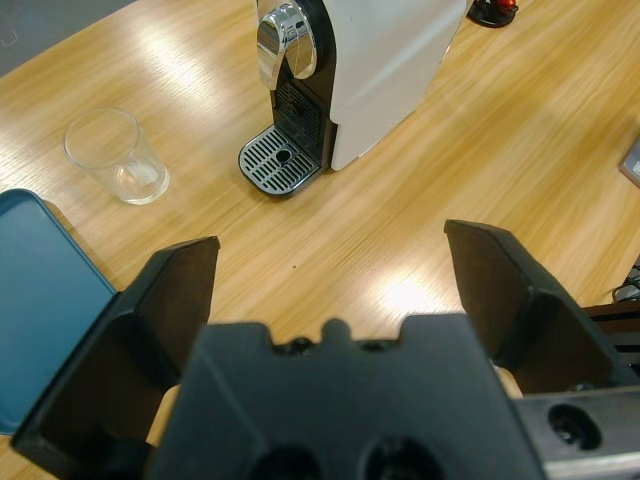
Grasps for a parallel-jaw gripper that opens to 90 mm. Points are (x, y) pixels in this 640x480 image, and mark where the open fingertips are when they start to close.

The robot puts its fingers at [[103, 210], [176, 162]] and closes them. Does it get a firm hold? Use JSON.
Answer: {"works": false, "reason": "slips"}

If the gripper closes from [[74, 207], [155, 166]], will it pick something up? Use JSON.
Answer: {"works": false, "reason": "finger_hits_object"}

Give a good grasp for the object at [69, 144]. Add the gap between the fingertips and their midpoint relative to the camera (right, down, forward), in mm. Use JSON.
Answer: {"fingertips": [[78, 178], [151, 129]], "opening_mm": 90, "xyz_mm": [-224, -113, 314]}

